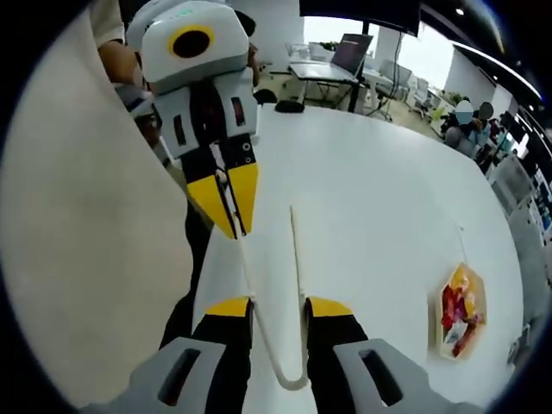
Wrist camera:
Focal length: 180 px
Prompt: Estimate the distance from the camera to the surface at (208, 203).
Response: Approx. 0.116 m.

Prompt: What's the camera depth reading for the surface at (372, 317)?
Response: Approx. 0.214 m.

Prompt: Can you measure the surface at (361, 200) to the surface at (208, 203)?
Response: Approx. 0.308 m.

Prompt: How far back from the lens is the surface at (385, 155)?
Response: Approx. 0.434 m.

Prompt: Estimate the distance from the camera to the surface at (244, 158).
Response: Approx. 0.120 m.

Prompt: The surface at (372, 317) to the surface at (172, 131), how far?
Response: Approx. 0.325 m.

